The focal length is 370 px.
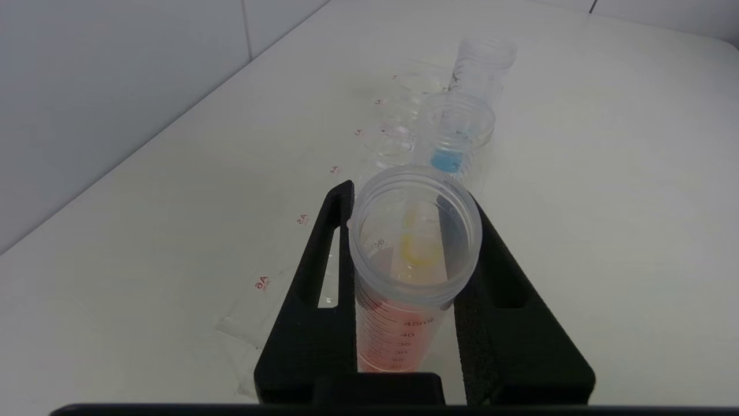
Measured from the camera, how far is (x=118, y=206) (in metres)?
0.263

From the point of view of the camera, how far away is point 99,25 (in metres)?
0.245

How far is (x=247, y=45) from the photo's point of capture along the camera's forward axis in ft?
1.332

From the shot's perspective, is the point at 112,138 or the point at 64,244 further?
the point at 112,138

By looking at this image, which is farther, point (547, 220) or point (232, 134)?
point (232, 134)

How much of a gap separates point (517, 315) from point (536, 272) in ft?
0.660

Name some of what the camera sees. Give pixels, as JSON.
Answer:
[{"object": "blue-liquid tube", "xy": [447, 159]}, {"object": "empty clear tube", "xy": [484, 67]}]

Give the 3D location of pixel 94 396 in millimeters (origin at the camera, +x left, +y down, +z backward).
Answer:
(135, 95, -183)

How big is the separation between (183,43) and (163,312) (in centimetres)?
23.1

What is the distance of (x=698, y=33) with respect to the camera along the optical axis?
1.948 ft

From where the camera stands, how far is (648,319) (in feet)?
0.780

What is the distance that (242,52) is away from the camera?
402mm

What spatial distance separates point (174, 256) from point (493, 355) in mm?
227

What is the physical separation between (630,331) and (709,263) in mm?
106

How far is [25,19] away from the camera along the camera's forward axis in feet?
0.677

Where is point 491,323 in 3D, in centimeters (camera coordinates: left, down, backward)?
(-2.5, 2.4, -7.4)

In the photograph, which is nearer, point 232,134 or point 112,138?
point 112,138

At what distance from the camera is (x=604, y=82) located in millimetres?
455
